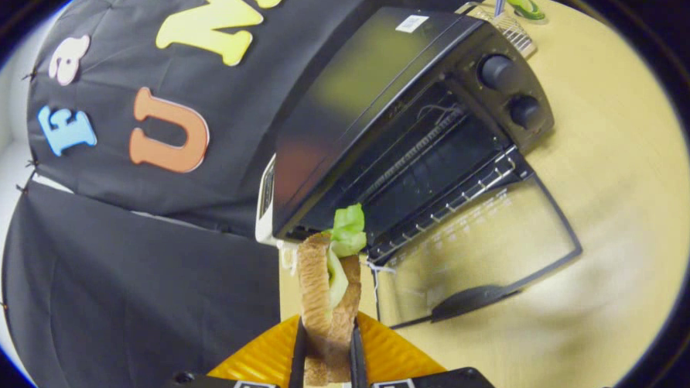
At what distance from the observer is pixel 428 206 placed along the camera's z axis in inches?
12.41

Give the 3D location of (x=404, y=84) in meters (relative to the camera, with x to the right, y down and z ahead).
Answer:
(0.049, -0.103, 0.179)

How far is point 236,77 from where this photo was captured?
52.3 centimetres

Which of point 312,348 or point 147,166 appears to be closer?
point 312,348

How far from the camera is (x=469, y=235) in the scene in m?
0.28

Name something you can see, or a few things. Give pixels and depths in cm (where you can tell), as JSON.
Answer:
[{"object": "dark handle", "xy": [472, 301], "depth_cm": 24.4}, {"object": "wooden table", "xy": [614, 189]}]

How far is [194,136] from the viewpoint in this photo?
60.5 cm

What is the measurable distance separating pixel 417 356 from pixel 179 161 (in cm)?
80.9

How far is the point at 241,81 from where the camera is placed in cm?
53.3

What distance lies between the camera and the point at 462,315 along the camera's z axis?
0.25 metres

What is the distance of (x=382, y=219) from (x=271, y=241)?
210 mm

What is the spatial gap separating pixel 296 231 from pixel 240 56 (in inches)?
20.59

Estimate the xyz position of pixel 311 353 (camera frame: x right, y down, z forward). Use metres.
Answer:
(-0.016, 0.094, 0.103)

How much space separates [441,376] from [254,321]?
38.89 inches

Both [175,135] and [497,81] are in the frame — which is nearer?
[497,81]

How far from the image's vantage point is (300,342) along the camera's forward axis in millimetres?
98

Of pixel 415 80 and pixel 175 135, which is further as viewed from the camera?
pixel 175 135

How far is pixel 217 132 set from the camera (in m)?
0.61
